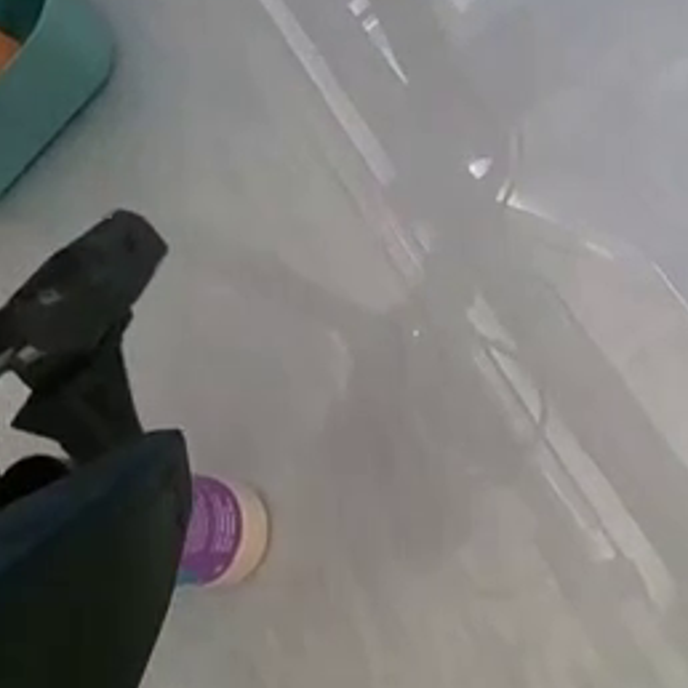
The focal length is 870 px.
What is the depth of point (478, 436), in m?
0.35
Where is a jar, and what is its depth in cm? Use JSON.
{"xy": [214, 532], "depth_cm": 36.0}
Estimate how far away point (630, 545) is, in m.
0.32
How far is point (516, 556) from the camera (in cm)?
33.3
